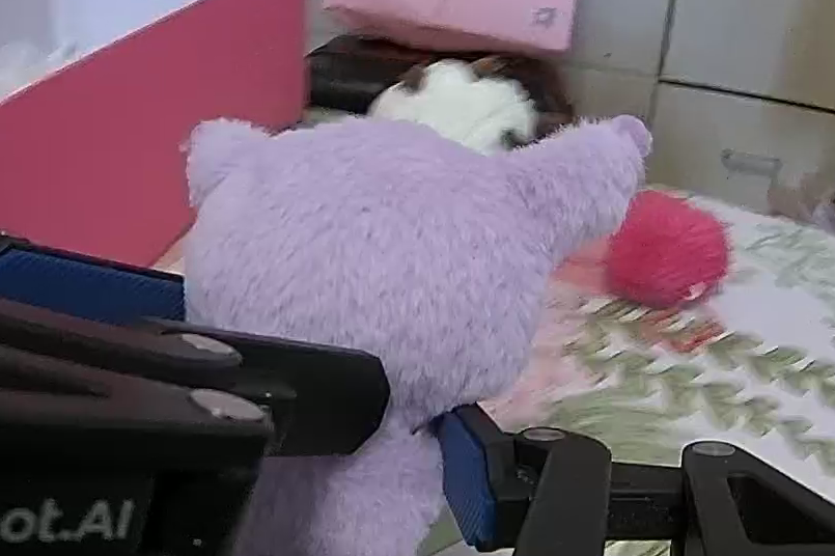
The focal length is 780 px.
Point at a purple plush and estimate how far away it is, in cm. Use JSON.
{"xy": [402, 244], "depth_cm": 12.6}
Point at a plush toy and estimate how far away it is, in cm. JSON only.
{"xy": [668, 253], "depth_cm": 30.5}
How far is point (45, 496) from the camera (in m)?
0.056
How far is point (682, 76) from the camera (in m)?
1.008
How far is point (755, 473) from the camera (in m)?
0.083
